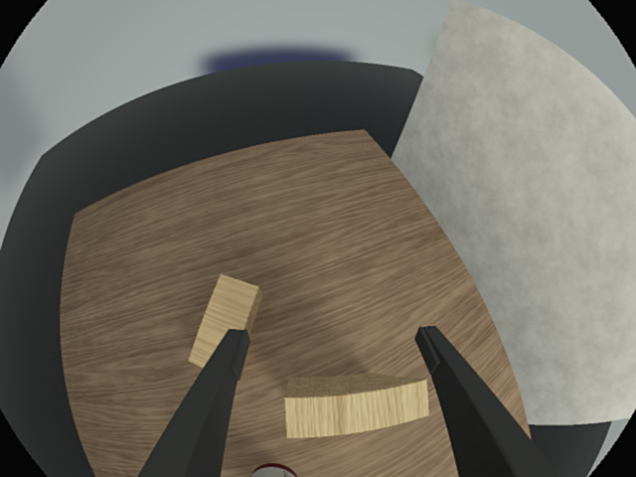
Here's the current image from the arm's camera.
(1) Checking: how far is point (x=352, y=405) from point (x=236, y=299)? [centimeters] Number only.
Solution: 20
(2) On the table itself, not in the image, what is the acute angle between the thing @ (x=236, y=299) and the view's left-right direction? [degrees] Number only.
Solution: 76
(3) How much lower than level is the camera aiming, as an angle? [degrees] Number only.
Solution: 60
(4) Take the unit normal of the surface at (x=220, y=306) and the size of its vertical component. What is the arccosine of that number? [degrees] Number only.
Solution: 0
